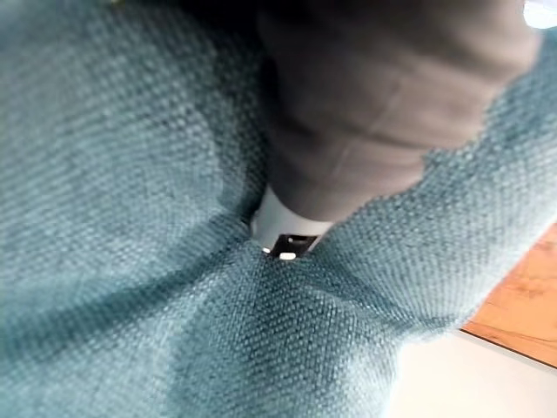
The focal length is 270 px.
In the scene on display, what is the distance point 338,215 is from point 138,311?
2.74 inches

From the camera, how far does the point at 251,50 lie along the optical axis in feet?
0.212

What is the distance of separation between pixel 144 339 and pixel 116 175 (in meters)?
0.052

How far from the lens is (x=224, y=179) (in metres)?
0.081

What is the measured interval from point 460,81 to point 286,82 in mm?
33

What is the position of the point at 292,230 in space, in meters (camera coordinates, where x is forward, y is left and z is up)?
(0.089, -0.003, -0.002)

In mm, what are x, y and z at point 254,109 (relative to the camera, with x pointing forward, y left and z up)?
(73, 8, 31)

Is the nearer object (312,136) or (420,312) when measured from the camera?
(312,136)

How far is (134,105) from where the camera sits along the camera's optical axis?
0.062 meters

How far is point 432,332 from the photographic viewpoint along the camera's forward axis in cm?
10.0

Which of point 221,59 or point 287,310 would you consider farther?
point 287,310

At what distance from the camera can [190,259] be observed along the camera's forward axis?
0.316ft

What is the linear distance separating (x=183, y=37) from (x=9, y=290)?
3.14 inches

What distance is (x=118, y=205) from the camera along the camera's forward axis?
0.073 m

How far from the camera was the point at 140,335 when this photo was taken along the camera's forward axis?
3.39 inches

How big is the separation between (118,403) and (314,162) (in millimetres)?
96

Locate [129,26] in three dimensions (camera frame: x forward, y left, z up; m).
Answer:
(0.055, 0.031, 0.040)

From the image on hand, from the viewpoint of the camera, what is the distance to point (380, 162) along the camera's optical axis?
0.066 m

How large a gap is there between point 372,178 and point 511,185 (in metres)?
0.039

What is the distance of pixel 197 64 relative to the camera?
64 millimetres
